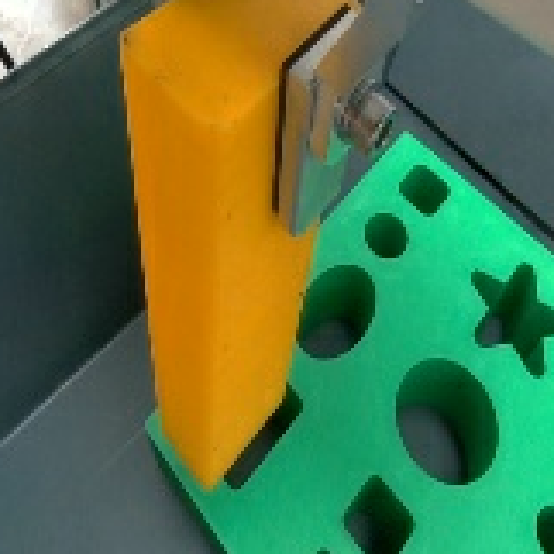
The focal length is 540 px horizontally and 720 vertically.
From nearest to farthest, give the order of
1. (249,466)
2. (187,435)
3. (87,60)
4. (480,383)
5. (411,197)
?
(187,435) < (87,60) < (480,383) < (249,466) < (411,197)

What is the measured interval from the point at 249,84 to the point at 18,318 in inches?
9.64

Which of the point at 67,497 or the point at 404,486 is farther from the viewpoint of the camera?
the point at 67,497

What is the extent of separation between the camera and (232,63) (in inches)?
4.57

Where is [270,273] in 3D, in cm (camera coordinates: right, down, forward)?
(-0.2, -0.1, 16.4)

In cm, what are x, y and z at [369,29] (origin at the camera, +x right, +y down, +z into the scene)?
(1.9, -3.8, 10.9)

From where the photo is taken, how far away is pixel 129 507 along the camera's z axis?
0.315m

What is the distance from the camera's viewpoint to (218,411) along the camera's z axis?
0.193 m

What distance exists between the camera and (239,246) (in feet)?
0.460

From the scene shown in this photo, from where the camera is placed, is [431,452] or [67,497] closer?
[67,497]

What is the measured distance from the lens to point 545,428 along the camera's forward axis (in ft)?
0.966

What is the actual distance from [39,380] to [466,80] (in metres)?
0.352

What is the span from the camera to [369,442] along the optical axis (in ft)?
0.941

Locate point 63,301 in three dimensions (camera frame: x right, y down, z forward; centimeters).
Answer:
(-13.2, 1.1, 32.1)

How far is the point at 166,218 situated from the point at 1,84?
165 mm

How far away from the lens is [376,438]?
0.943 ft

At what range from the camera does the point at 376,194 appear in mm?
353

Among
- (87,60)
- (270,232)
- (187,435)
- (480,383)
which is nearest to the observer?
(270,232)

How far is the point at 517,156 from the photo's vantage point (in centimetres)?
41.1

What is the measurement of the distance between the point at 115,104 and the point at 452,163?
10.37 inches

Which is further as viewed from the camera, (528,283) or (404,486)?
(528,283)

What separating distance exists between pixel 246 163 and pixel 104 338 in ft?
0.857

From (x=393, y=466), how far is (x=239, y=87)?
0.209 meters
